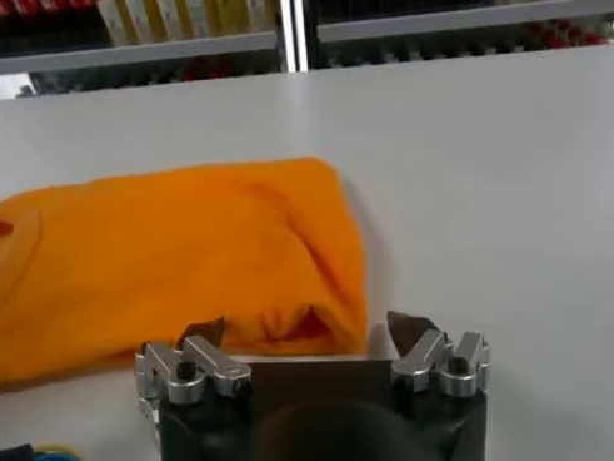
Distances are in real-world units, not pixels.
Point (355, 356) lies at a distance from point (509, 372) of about 0.08 m.
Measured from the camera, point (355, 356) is 0.23 m away.
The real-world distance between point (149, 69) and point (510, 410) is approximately 1.39 m.
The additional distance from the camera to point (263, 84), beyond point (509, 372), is 0.33 m.
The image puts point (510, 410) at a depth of 0.20 m.
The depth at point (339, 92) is 0.51 m.
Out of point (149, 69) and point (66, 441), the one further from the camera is point (149, 69).
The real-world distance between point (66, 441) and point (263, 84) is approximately 0.46 m.
